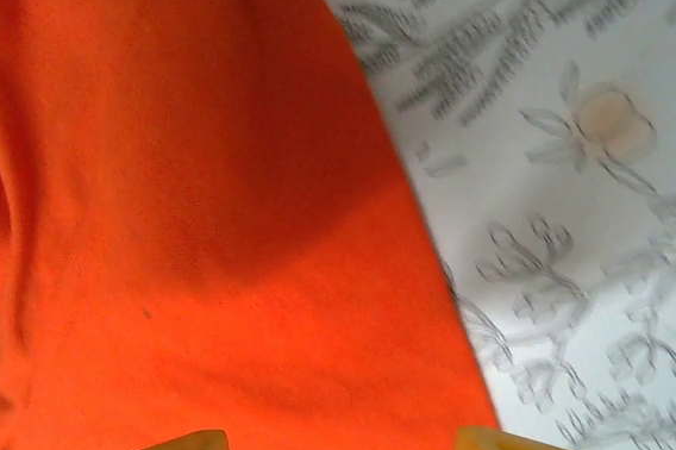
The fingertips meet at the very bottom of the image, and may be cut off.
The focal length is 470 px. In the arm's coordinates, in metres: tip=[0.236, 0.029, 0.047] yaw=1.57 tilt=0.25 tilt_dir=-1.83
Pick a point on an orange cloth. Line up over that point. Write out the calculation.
Orange cloth: pixel (216, 260)
Where the gripper would land: (373, 351)
Gap right in the image ≈ -0.041 m
Gap up in the image ≈ 0.026 m
Image right, in the arm's axes = (cos(yaw), sin(yaw)) = (cos(1.57), sin(1.57)) = (0.001, 1.000)
Image up, in the arm's axes = (-sin(yaw), cos(yaw)) = (-1.000, 0.001)
Move = gap right * image right + gap up * image up = -0.041 * (0.001, 1.000) + 0.026 * (-1.000, 0.001) = (-0.026, -0.041) m
Target = tip + move = (0.236, 0.029) + (-0.026, -0.041) = (0.210, -0.012) m
Distance to move = sqrt((-0.026)^2 + (-0.041)^2) = 0.049 m
Lined up to begin with (within 0.02 m)? 0.049 >= 0.02, so no
